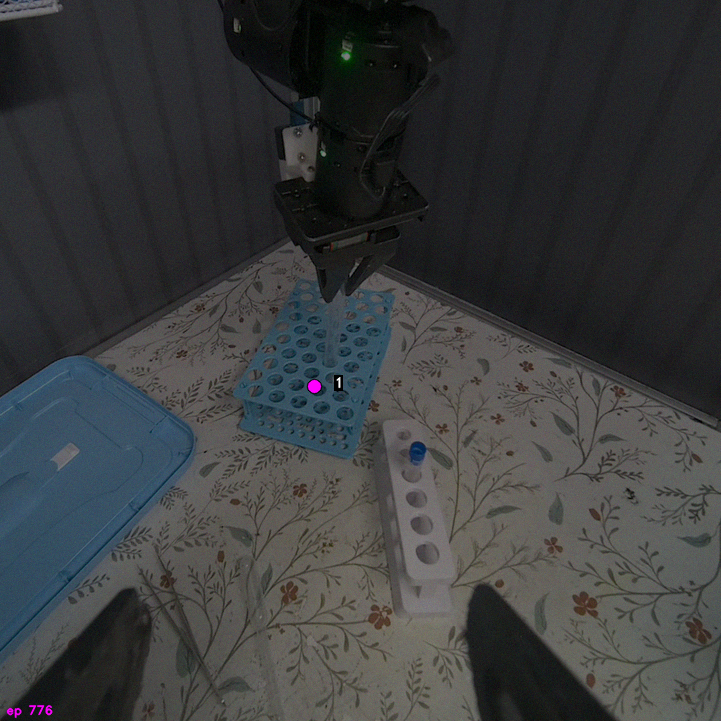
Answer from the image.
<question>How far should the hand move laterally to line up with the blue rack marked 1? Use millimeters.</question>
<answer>right 16 mm</answer>
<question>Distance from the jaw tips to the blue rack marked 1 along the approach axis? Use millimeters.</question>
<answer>334 mm</answer>
